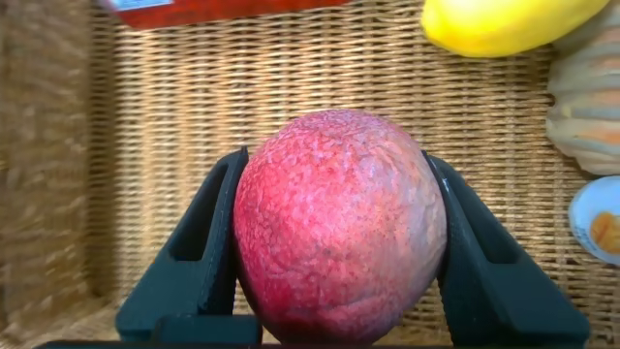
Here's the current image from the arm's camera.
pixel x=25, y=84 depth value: 188 mm
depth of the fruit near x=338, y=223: 69 mm
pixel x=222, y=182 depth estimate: 100 mm
